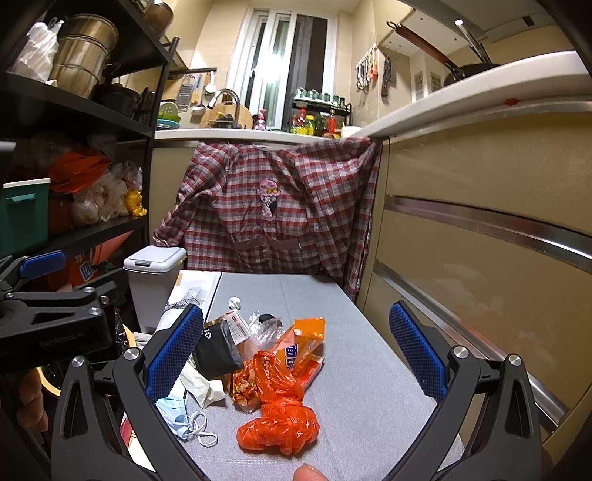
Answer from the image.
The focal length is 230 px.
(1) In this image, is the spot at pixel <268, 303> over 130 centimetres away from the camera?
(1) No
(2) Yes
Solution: (1)
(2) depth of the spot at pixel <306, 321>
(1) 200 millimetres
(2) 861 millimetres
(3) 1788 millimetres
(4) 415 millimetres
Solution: (4)
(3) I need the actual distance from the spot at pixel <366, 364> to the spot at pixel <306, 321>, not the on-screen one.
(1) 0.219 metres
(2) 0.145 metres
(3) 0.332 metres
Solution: (2)
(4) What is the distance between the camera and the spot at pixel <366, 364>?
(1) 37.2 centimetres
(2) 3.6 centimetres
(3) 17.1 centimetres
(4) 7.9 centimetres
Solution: (1)
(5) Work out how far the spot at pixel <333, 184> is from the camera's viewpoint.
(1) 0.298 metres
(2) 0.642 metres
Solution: (2)
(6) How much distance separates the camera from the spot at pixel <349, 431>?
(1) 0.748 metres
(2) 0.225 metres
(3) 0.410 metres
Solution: (2)
